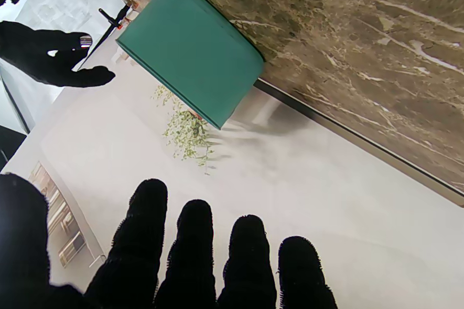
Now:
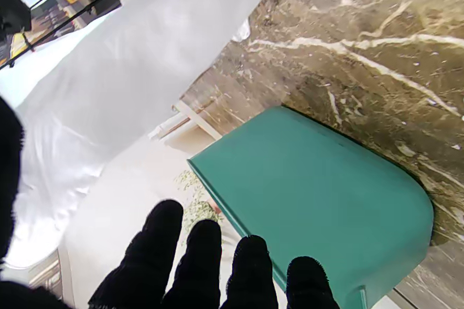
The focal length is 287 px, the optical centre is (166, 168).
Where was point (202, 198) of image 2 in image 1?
[182, 108]
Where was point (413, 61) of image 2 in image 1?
out of view
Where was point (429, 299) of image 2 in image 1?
[397, 139]
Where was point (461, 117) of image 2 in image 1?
out of view
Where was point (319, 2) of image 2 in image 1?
out of view
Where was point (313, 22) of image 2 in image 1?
out of view
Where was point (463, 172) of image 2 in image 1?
out of view
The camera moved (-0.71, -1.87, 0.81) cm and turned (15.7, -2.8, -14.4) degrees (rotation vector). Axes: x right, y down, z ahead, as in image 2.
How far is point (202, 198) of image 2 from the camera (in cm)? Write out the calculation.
Match in image 1: (182, 108)
Lens distortion: small
Corrected for the turn = (182, 108) rotated by (-15.7, 2.8, 14.4) degrees = (200, 194)
Disparity in y = 194 − 198 = -4 px, too small to triangulate
Depth by eye ≈ 83.9 cm
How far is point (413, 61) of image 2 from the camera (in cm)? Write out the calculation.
Match in image 1: out of view, so can't triangulate
Depth by eye ≈ 18.2 cm
